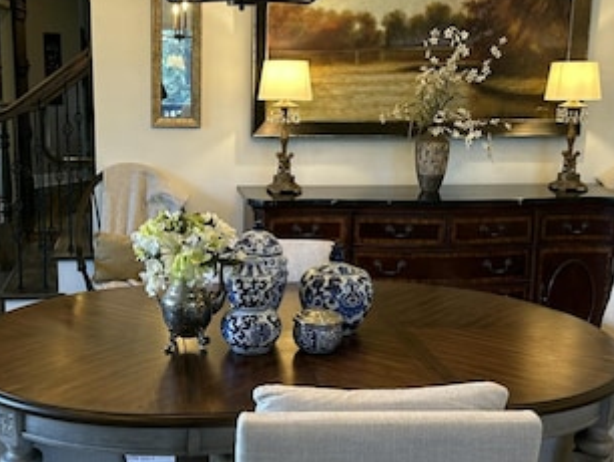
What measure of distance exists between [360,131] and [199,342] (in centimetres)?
257

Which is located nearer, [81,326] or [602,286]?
[81,326]

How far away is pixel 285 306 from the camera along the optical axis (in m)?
2.76

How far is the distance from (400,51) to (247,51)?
81 centimetres

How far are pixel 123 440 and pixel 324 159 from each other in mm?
3043

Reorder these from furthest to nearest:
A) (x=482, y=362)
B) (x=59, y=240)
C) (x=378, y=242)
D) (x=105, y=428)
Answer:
(x=59, y=240)
(x=378, y=242)
(x=482, y=362)
(x=105, y=428)

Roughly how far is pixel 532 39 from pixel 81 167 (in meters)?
3.49

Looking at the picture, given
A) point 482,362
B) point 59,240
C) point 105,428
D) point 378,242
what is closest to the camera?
point 105,428

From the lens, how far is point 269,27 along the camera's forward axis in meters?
4.44

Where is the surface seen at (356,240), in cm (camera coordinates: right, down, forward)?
(24, 4, 427)

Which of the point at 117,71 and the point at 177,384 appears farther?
the point at 117,71

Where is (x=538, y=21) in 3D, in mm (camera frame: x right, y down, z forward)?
(1236, -1128, 4742)

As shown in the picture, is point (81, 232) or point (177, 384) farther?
point (81, 232)

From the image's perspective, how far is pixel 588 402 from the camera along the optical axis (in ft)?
6.60

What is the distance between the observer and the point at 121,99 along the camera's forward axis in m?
4.45

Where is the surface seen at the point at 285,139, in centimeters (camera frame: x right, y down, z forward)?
(-11, -47, 441)

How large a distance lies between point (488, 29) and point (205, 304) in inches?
119

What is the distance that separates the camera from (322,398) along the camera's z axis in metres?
1.70

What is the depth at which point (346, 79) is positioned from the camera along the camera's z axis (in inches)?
180

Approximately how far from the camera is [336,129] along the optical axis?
4.62 m

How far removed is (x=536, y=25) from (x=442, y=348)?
293cm

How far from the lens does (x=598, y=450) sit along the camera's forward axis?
2.08 meters

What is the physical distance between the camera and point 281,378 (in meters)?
2.08
